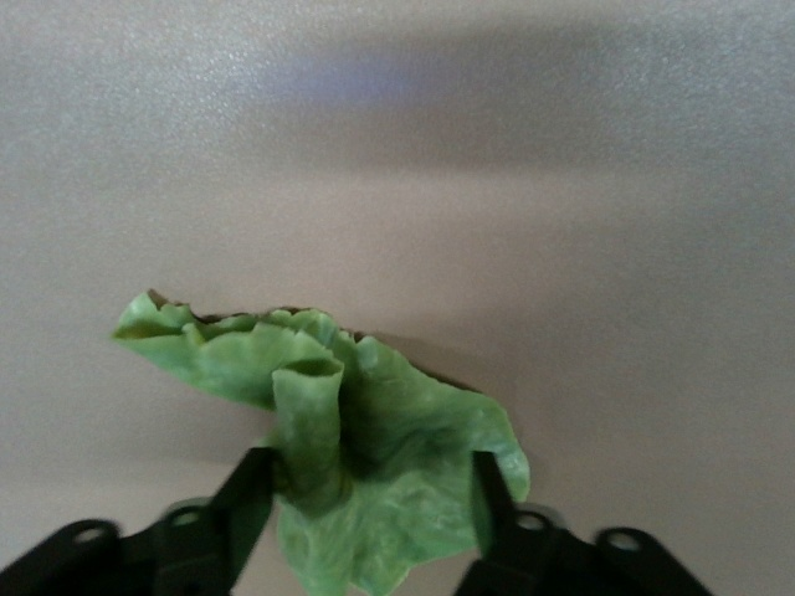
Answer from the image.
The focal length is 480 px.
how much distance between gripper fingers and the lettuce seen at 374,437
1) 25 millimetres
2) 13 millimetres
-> 1
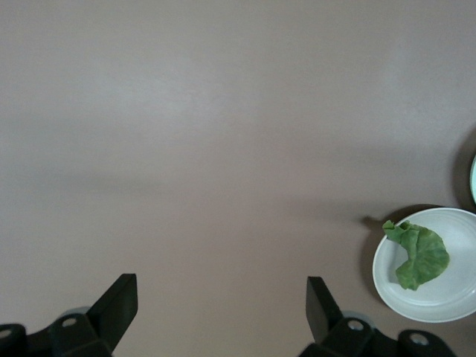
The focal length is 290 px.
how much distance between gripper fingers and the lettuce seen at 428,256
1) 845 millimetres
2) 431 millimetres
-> 2
